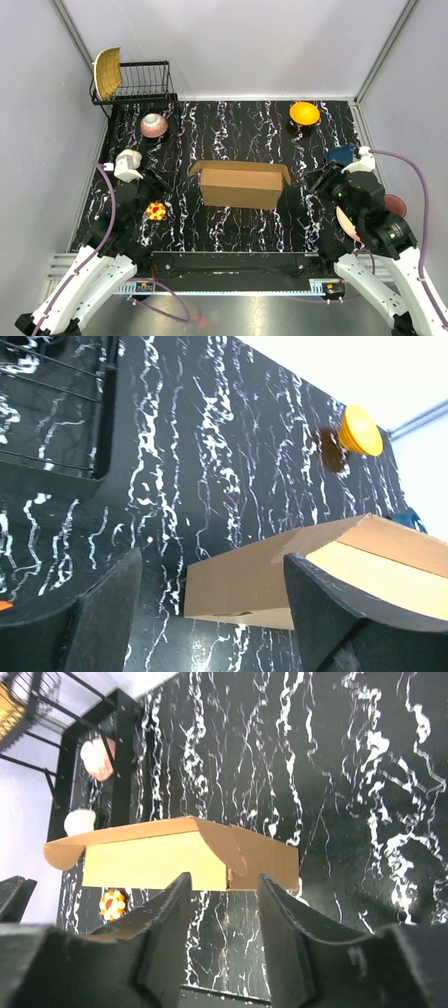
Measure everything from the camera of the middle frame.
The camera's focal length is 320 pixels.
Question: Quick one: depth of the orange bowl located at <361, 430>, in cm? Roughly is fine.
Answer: Approx. 73 centimetres

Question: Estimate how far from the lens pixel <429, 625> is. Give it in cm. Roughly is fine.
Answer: Approx. 6 centimetres

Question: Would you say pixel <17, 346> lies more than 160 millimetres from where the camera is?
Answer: Yes

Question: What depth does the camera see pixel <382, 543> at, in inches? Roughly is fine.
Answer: Approx. 10 inches

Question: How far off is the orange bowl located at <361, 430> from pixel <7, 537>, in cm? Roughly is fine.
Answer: Approx. 71 centimetres

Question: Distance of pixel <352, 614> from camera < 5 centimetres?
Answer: No

